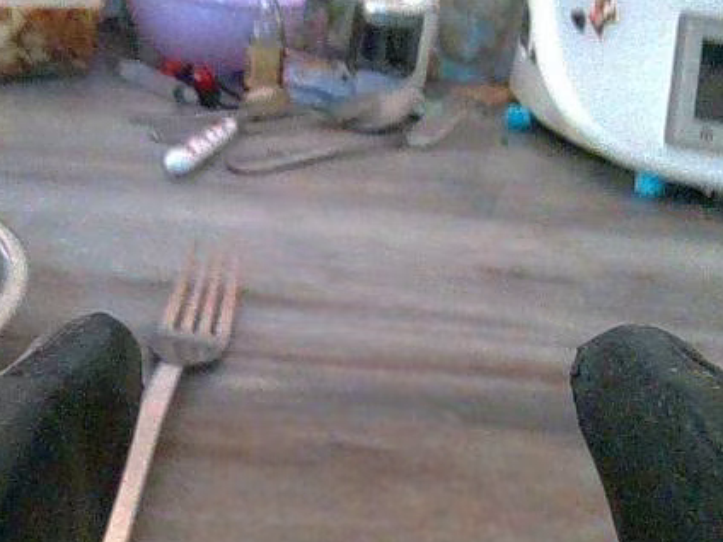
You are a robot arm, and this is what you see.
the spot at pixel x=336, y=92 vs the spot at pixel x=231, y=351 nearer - the spot at pixel x=231, y=351
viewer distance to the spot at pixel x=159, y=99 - 0.441 m
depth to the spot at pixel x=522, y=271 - 0.297 m
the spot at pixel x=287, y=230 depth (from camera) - 0.297 m
